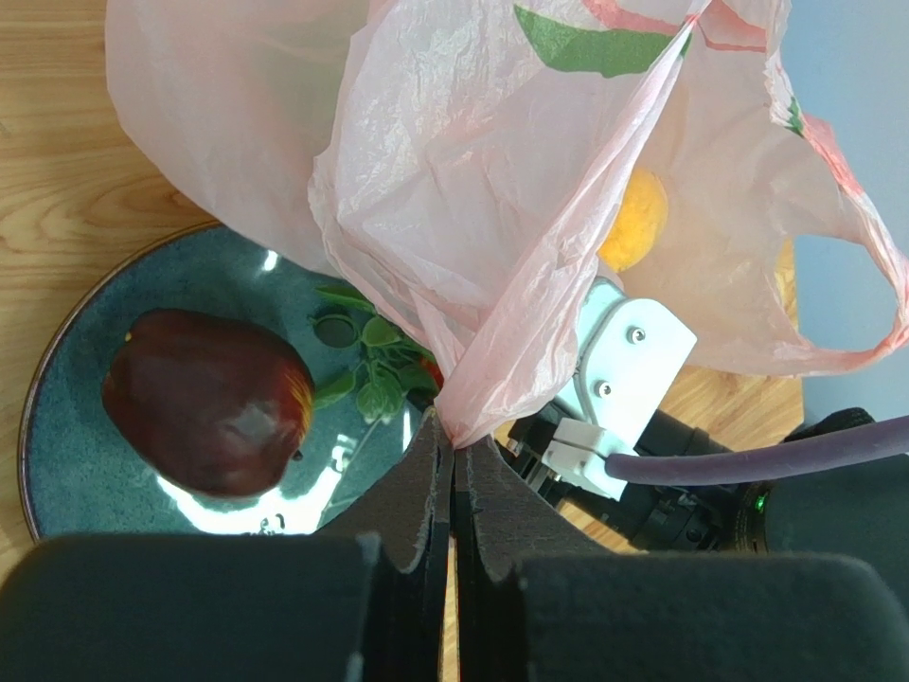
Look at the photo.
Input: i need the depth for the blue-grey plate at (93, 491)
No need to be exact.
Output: approx. 26 cm
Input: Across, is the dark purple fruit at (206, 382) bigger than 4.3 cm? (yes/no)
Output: yes
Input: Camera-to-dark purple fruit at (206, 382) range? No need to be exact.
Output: approx. 24 cm
